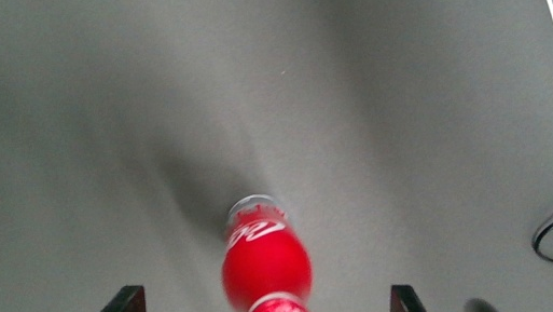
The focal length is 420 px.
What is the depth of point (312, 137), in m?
0.335
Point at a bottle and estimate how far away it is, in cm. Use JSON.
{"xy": [266, 268], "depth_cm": 19.6}
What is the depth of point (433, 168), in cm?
35.6
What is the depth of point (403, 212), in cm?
35.5
